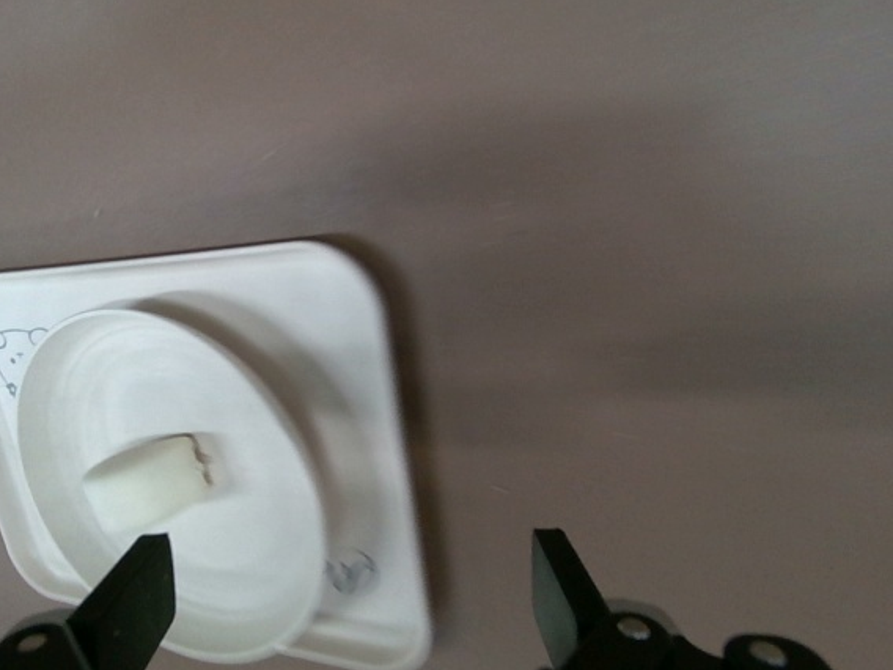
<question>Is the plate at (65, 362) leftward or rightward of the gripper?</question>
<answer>Left</answer>
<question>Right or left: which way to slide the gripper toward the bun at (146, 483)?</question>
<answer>Left</answer>
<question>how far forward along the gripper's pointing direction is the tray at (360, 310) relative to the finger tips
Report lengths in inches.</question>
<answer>~4.3 in</answer>
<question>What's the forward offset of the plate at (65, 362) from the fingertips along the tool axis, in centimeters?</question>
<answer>~19.8 cm</answer>
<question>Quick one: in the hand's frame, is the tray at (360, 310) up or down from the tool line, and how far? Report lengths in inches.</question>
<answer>2.0 in up</answer>
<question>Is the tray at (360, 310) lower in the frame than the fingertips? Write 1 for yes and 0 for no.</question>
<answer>0</answer>
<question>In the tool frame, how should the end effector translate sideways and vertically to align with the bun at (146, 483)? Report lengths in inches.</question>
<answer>4.8 in left / 1.9 in down</answer>
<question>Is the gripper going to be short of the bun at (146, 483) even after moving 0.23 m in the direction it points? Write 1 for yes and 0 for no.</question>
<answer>0</answer>
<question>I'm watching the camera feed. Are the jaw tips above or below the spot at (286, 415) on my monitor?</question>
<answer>Below</answer>
